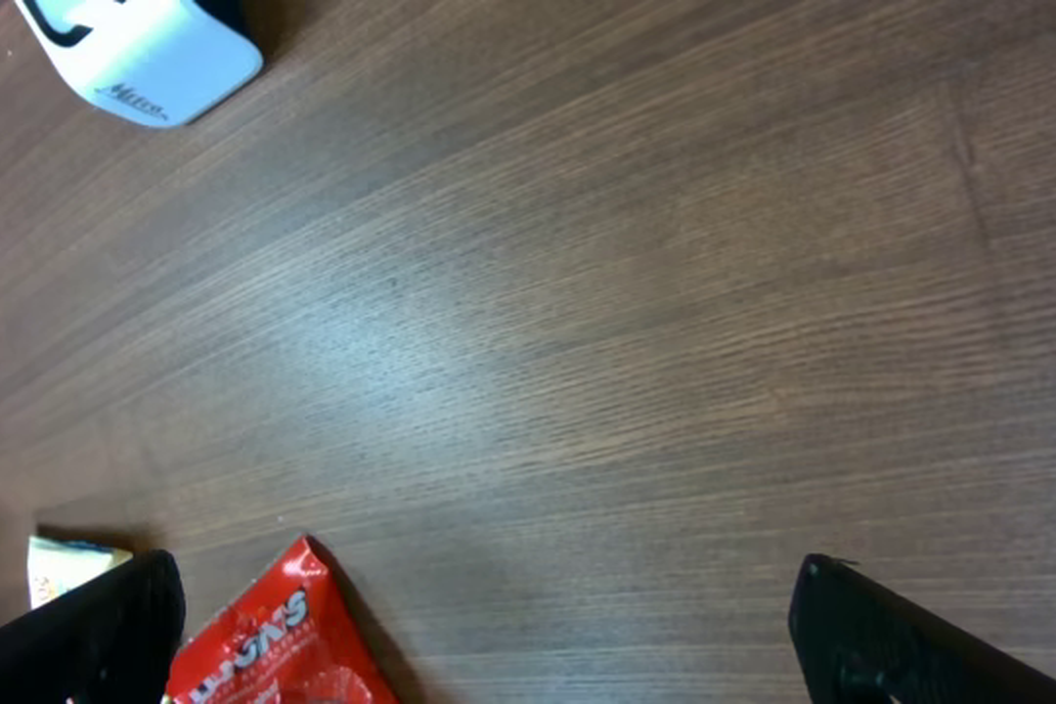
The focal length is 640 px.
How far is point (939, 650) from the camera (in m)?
0.07
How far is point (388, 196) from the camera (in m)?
0.31
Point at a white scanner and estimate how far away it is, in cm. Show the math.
Pixel: (155, 57)
Endpoints: (53, 63), (261, 63)
Apparent size = 261 − 53 = 208 px
Actual size ≈ 9.7 cm
Distance from the camera = focal length × actual size ÷ apparent size = 640 × 9.7 ÷ 208 = 29.8 cm
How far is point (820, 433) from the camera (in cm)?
23.9
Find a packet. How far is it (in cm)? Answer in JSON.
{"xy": [278, 652], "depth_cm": 32.6}
